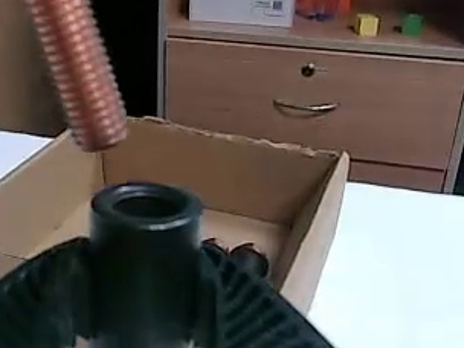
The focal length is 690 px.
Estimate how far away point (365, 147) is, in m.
1.431
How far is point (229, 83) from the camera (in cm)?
143.7
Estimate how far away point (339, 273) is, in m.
0.396
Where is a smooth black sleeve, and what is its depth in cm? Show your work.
Position in the image: (147, 252)
Opposite edges: (94, 295), (199, 298)
Span in pixels = sqrt((199 - 94)**2 + (298 - 295)**2) = 105 px
Real span ~ 2.0 cm
Distance = focal length * real span / span in pixels = 690 * 2.0 / 105 = 13.1 cm
